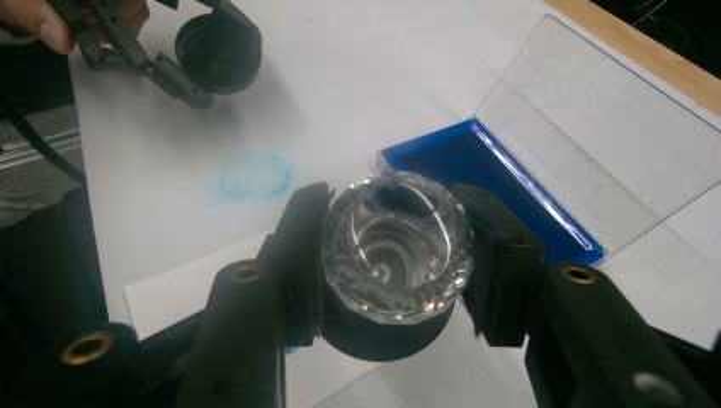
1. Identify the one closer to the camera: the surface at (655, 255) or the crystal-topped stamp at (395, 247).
crystal-topped stamp at (395, 247)
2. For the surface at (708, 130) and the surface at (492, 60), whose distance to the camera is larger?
surface at (492, 60)
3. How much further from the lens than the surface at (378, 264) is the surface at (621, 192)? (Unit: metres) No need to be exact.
0.19
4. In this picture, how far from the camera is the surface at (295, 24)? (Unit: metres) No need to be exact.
0.38
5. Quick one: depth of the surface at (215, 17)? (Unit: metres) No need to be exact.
0.24
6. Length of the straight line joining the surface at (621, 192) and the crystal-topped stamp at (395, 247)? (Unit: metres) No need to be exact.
0.26
